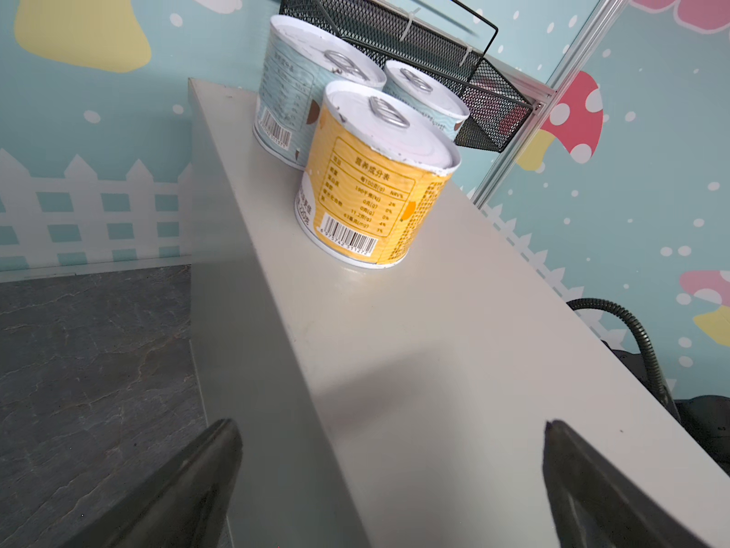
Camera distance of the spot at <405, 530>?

9.6 centimeters

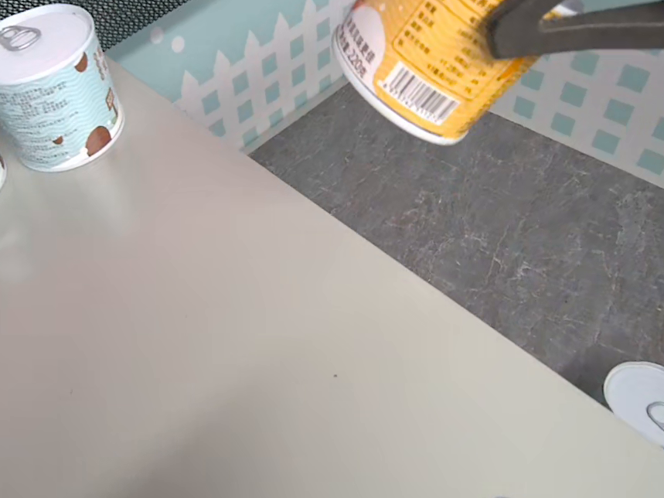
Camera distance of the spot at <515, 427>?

20.7 centimeters

